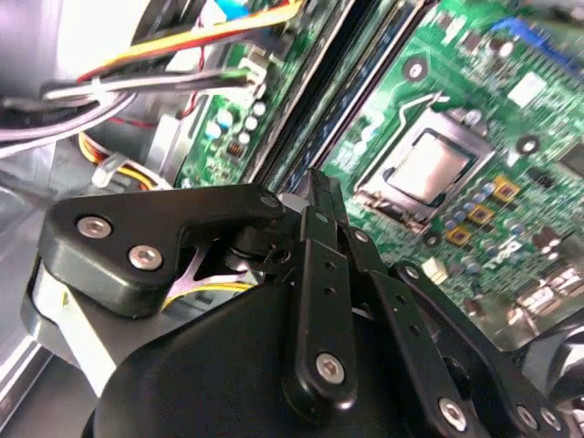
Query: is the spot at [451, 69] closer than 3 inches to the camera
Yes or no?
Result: no
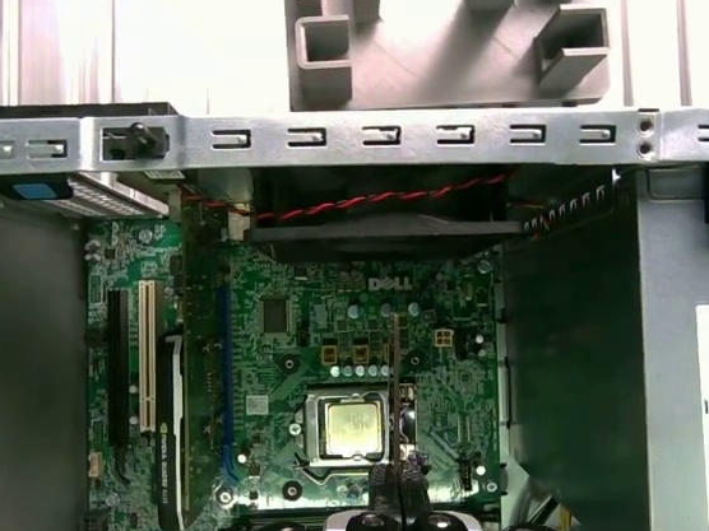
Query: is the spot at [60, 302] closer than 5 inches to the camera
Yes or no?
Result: no
